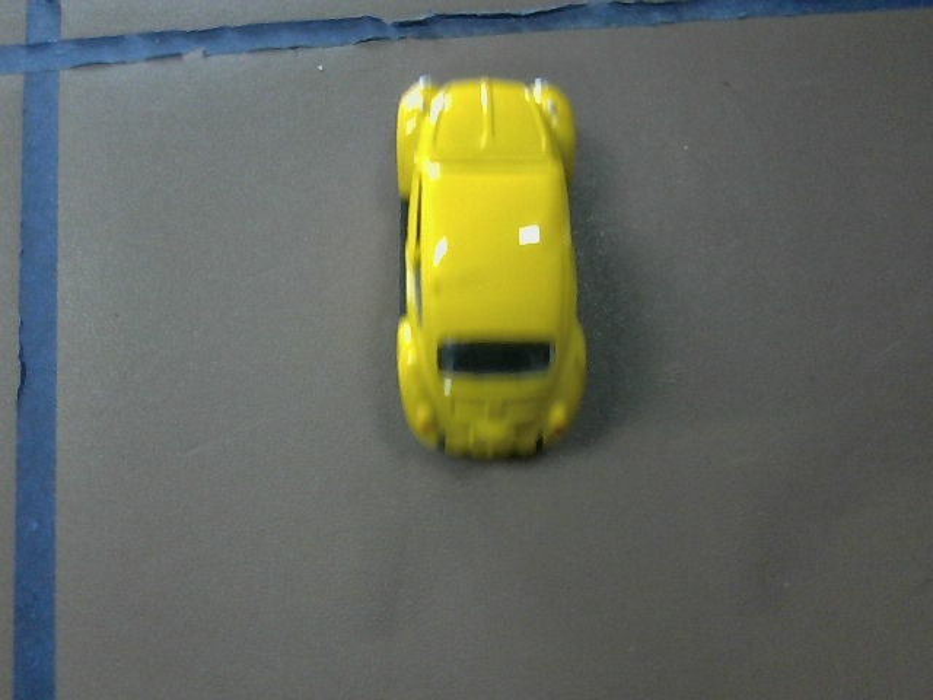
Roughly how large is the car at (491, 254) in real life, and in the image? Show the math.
Physical size ≈ 9.5 cm
Opposite edges: (491, 78), (491, 458)
Size in pixels = 458 - 78 = 380 px
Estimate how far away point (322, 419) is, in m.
0.178
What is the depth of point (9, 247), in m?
0.185
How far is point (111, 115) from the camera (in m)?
0.195
